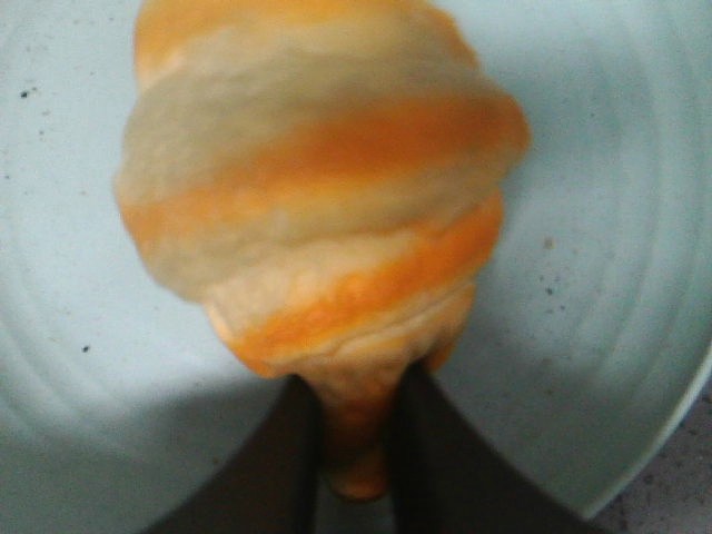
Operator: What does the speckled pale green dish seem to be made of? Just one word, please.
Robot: Ceramic
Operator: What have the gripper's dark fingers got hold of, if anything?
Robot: A striped, bread-like item
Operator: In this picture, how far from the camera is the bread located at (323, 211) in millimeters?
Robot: 87 mm
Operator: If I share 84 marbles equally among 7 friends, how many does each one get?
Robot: 12 marbles
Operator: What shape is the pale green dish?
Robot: It looks round, with faint curved ridges inside its rim.
